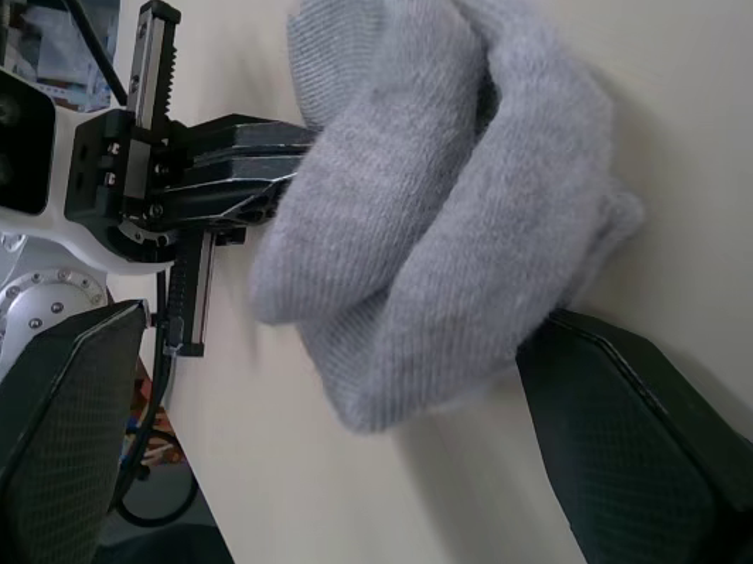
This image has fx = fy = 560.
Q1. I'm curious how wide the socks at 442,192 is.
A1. Roughly 5.9 cm.

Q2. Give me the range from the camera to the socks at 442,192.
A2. Roughly 7.7 cm.

